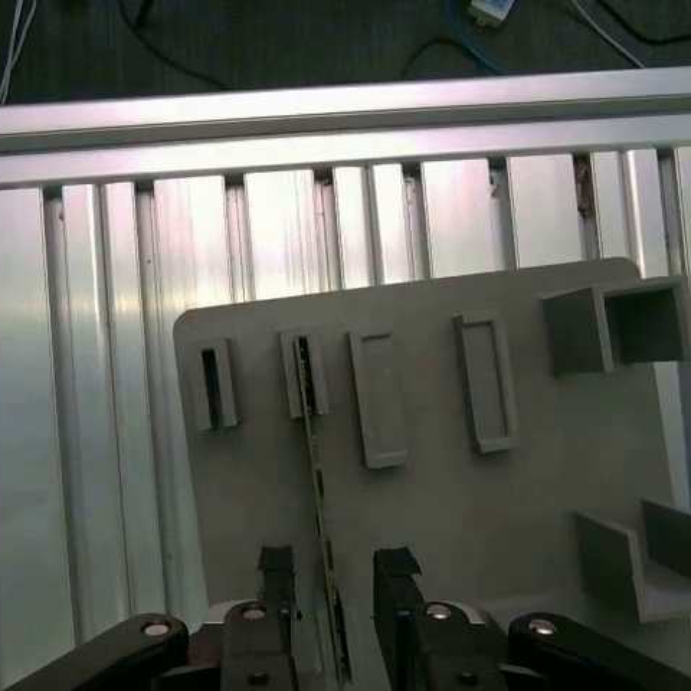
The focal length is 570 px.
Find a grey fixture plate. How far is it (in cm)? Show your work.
Position in the image: (484, 518)
Edge pixels: (199, 521), (667, 463)
Span in the image = sqrt((667 - 199)**2 + (521 - 463)**2) = 472 px
Actual span ~ 20.5 cm
Distance = focal length * actual span / span in the image = 570 * 20.5 / 472 = 24.8 cm
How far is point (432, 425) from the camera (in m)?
0.243
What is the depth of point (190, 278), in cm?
25.1
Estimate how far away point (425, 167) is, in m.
0.256
